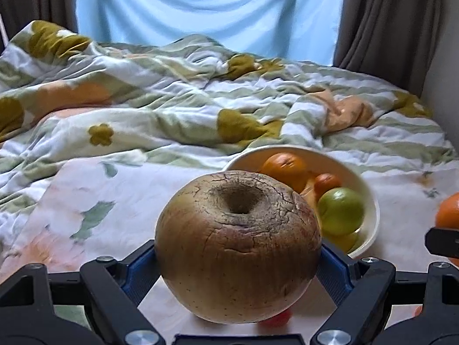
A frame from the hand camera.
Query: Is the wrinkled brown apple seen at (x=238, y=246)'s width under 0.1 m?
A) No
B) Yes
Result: B)
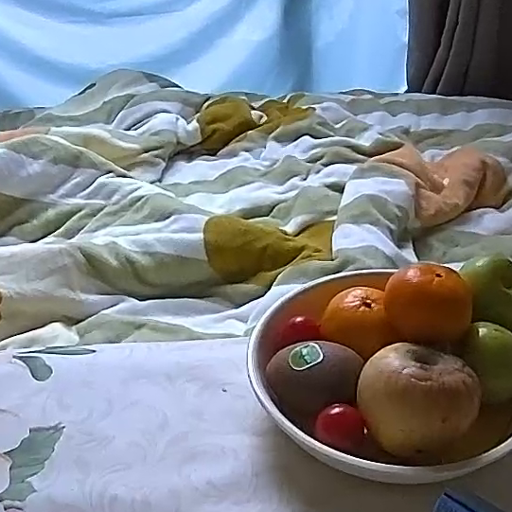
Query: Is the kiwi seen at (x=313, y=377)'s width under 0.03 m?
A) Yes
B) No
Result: B)
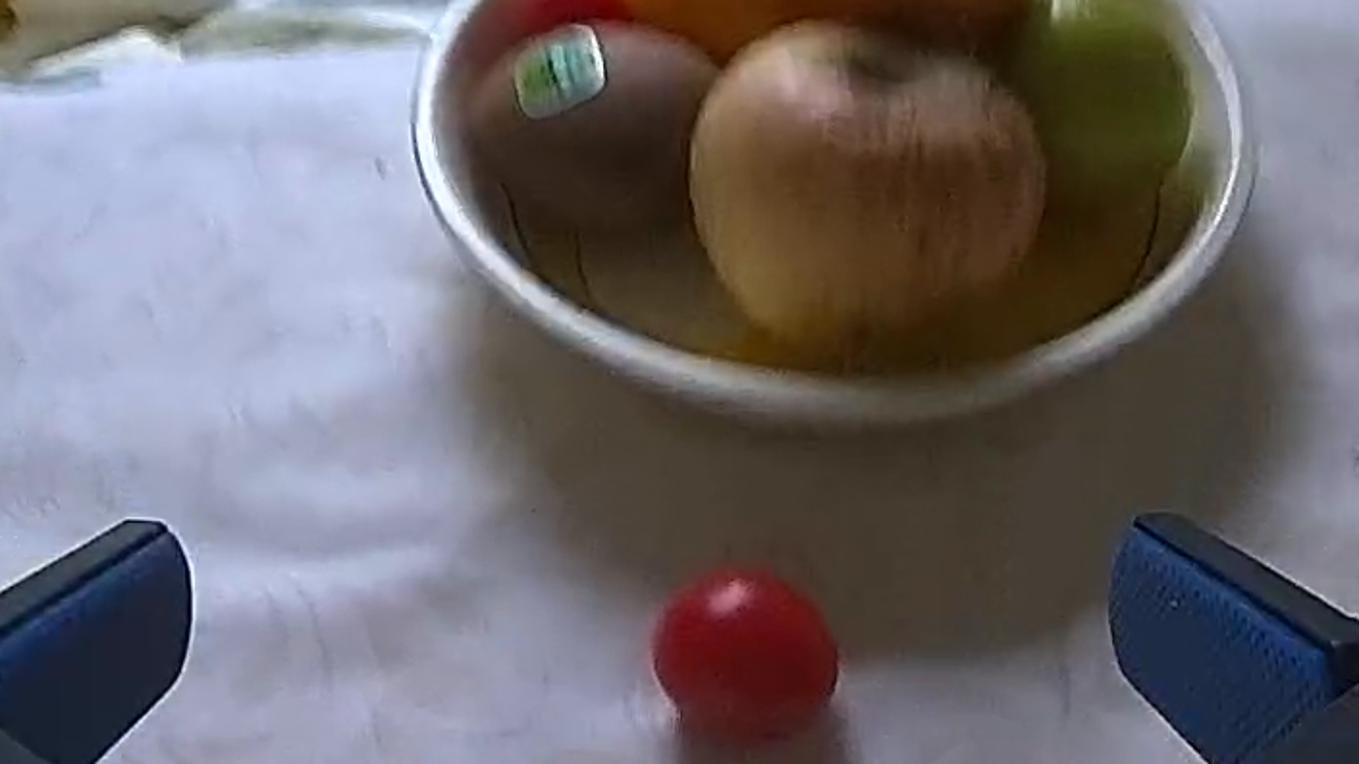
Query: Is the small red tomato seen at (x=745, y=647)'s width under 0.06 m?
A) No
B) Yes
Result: B)
